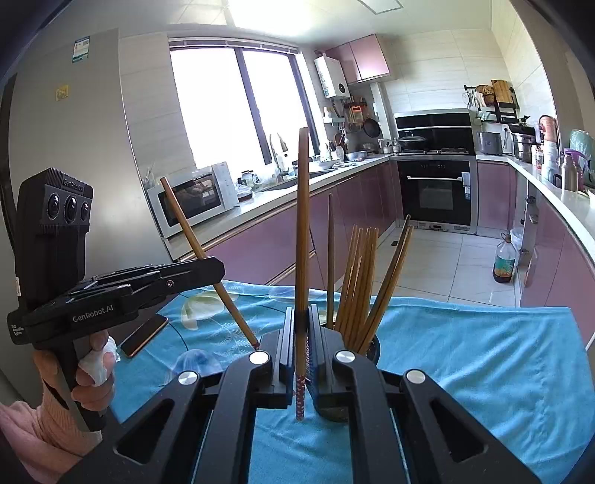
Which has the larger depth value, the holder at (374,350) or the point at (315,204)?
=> The point at (315,204)
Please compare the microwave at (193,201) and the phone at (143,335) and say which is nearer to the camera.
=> The phone
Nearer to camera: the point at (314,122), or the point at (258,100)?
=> The point at (258,100)
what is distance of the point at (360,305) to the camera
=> Around 22.9 centimetres
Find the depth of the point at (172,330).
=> Around 45.5 centimetres
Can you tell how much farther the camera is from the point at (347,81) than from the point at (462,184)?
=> Around 41.1 centimetres
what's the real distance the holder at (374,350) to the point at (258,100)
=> Around 213.5 centimetres
